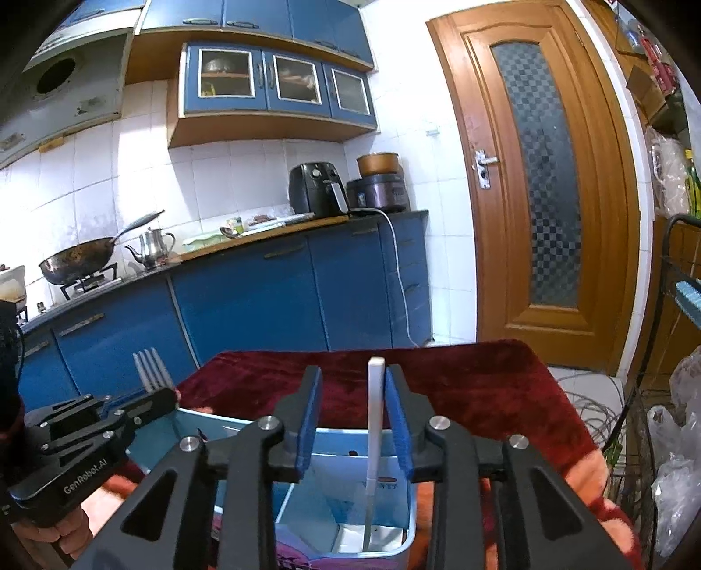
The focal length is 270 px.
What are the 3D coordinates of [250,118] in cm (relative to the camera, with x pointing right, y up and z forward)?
(-41.5, 76.7, 85.5)

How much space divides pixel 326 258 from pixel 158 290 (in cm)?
56.2

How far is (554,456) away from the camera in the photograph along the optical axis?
15.9 cm

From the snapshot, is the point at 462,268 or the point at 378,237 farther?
the point at 462,268

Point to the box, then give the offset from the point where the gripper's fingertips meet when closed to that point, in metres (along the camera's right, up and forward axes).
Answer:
[302,504], offset (-0.029, -0.080, -0.005)

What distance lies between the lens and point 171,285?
58.1cm

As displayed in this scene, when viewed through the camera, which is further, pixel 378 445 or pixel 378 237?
pixel 378 237

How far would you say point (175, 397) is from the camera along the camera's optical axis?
0.504ft

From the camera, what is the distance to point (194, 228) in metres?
1.01

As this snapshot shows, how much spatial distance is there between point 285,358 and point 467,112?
4.043 feet

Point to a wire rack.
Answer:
[675, 272]

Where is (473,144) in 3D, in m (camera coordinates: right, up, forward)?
(0.543, 0.709, 0.951)

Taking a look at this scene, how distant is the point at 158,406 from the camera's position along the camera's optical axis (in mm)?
136

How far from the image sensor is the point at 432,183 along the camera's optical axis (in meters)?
1.26

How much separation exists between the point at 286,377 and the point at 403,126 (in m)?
1.43

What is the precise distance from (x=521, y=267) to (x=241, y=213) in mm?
1323

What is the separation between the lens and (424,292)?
1447mm

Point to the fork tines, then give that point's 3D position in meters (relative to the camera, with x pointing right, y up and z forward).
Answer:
[151, 368], at (-0.148, -0.047, 0.155)

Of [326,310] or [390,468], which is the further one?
[326,310]

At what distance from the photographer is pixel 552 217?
2.834ft

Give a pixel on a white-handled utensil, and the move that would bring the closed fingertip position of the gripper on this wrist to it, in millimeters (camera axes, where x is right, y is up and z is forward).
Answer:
(375,416), offset (9, -12, -19)
